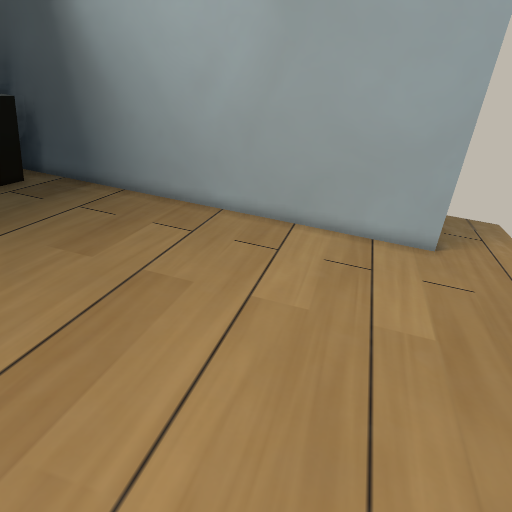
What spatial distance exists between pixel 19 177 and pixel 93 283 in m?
0.643

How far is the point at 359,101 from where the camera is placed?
900 millimetres

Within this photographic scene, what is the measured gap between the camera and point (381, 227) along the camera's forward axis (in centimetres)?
98.8

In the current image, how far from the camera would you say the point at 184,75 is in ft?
3.226

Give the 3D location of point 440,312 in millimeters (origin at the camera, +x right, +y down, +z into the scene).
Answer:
(320, 98, 691)

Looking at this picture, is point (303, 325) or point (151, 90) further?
point (151, 90)

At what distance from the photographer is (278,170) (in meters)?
1.006

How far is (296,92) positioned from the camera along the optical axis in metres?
0.929

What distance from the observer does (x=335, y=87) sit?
0.903 meters

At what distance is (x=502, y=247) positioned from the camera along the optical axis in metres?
1.069

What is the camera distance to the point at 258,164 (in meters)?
1.014

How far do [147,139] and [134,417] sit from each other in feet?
2.739

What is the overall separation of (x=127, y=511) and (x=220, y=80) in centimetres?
90.2

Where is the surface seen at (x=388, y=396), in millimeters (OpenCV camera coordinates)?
(160, 169, 480)

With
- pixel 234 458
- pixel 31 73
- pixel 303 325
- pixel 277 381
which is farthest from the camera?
pixel 31 73

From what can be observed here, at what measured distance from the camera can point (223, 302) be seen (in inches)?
24.98

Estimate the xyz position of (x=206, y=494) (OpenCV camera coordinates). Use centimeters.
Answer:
(-4.2, 20.4, 34.0)

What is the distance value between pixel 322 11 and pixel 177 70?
36.6 cm

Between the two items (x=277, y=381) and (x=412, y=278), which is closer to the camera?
(x=277, y=381)

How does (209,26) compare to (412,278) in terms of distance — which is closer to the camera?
(412,278)

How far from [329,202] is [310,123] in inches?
7.72

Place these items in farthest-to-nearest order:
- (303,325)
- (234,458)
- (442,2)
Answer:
(442,2), (303,325), (234,458)

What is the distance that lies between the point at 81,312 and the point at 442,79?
2.733 feet
